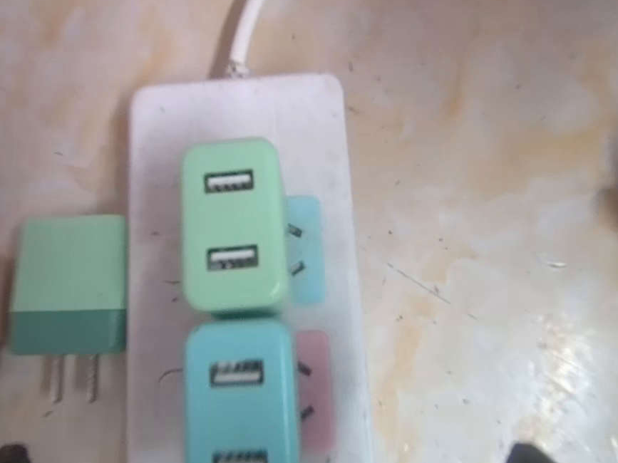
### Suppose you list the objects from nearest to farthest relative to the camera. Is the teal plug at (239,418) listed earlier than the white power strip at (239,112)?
Yes

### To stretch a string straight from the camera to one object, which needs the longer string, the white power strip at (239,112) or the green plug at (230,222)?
The white power strip

